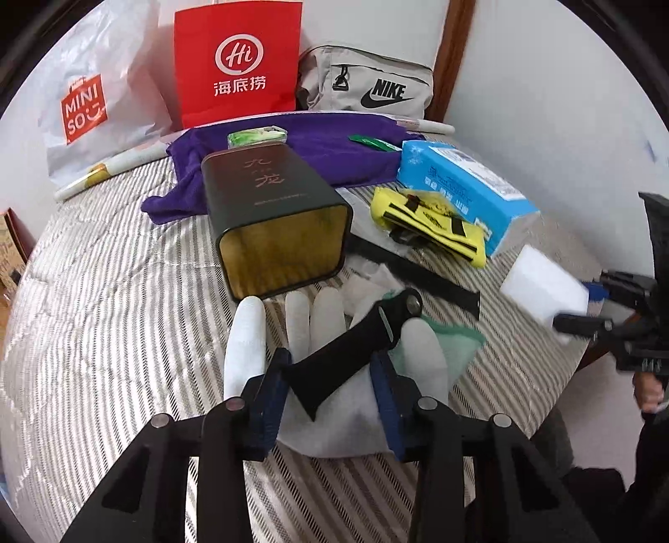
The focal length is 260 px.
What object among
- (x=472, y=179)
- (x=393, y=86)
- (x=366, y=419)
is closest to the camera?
(x=366, y=419)

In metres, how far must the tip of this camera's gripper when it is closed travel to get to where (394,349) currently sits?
0.033

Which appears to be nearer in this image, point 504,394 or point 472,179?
point 504,394

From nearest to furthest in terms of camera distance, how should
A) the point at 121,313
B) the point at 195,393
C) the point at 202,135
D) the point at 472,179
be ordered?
the point at 195,393 → the point at 121,313 → the point at 472,179 → the point at 202,135

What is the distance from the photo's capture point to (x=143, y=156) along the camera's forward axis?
0.283 m

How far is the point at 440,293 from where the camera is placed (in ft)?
0.608

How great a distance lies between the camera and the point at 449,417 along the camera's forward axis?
0.220ft

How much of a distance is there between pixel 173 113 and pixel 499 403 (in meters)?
0.606

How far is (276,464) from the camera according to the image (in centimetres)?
10.6

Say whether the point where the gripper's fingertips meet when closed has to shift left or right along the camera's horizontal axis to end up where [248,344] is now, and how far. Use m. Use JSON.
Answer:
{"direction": "left", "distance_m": 0.041}

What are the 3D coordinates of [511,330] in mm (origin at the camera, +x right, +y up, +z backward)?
(150, -33, -172)

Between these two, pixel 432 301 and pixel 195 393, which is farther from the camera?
pixel 432 301

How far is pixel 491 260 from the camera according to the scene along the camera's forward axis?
0.221 metres

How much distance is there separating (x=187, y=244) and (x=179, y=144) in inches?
6.10

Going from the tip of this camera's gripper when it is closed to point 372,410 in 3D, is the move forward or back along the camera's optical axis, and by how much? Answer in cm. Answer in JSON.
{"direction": "back", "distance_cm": 2.6}

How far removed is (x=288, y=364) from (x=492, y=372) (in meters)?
0.140

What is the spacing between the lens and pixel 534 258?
161 millimetres

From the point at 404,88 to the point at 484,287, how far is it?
506 mm

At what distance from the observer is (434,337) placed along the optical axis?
11.9cm

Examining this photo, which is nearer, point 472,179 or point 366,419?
point 366,419

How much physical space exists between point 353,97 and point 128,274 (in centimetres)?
49.8

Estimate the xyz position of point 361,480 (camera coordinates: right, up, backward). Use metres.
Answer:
(0.016, -0.097, -0.105)

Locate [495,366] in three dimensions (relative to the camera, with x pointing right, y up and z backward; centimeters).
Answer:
(11.8, -5.4, -15.1)

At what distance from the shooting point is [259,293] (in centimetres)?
16.2

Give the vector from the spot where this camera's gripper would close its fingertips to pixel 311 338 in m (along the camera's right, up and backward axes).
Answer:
(-0.010, 0.010, -0.001)

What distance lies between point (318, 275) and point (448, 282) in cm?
10.4

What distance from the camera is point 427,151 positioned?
0.772ft
